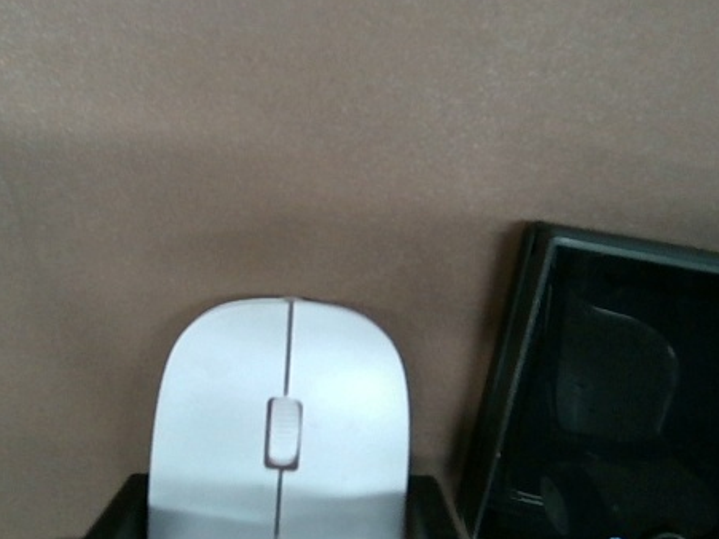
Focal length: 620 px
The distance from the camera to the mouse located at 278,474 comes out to 5.1 in.
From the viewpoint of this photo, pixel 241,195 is 5.5 in away.
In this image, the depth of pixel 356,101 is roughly 5.5 in.
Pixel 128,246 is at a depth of 5.5 in.
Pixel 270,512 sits 5.1 in from the camera.
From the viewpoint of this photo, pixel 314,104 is 5.5 in away.
